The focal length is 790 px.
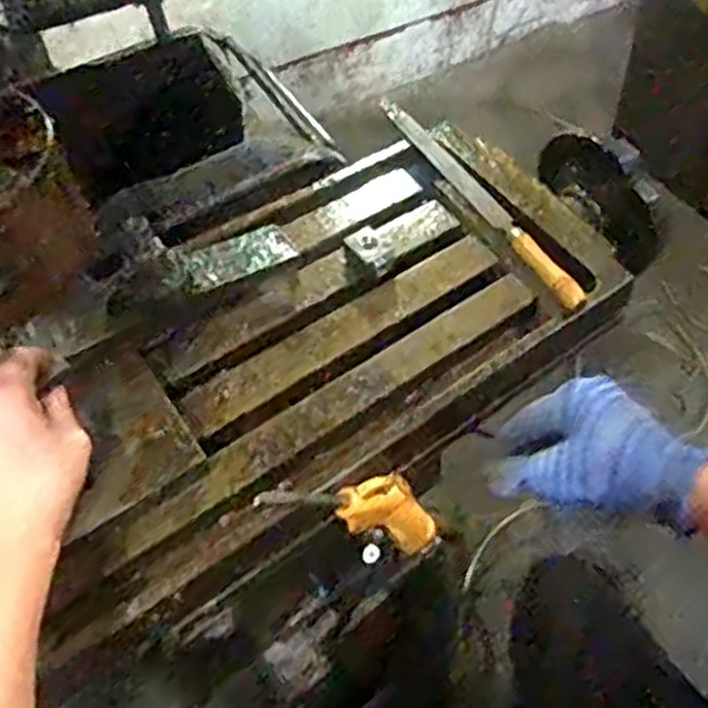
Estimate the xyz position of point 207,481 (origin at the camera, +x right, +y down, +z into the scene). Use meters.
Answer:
(-0.086, 0.073, 0.531)

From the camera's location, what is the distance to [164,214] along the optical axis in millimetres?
633

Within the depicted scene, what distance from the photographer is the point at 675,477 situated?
0.438m

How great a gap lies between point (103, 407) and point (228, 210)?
0.626ft

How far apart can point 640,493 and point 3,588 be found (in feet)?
1.024

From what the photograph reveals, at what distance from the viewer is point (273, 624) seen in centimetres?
64.6

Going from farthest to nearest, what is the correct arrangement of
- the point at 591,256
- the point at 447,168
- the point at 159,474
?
the point at 447,168
the point at 591,256
the point at 159,474

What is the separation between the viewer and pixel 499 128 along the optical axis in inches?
94.69

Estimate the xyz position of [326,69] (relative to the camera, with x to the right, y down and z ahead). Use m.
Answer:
(-0.073, -0.730, 1.959)

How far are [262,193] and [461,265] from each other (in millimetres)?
176

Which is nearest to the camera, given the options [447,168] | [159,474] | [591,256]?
[159,474]

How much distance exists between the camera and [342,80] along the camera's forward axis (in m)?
1.993

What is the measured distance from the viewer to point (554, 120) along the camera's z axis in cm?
240.7

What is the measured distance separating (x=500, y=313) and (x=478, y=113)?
1.868m

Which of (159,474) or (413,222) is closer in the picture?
(159,474)

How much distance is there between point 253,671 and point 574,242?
1.296 ft

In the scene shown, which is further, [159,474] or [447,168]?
[447,168]

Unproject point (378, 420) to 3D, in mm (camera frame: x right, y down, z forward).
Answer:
(20, 42, 563)

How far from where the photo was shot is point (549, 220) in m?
0.633

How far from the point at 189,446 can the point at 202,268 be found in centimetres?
12.0

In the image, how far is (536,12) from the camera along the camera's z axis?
215.2 cm

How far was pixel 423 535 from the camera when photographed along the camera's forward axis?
616 millimetres
